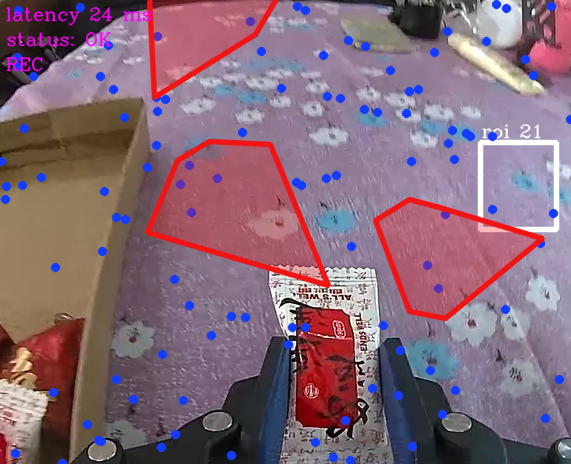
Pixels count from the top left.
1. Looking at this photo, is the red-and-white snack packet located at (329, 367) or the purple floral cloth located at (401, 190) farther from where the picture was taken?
The purple floral cloth is further.
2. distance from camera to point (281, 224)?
Maybe 206 mm.
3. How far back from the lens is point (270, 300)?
I'd say 171 mm.
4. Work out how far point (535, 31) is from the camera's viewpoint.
It's 370 mm away.
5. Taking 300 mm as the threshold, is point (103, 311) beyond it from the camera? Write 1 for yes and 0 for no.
0
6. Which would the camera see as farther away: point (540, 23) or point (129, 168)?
It's point (540, 23).
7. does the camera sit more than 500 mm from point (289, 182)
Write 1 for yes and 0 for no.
0
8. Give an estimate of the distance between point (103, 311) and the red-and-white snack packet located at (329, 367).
Looks like 92 mm.
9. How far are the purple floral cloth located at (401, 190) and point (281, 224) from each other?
That's roughly 78 mm.
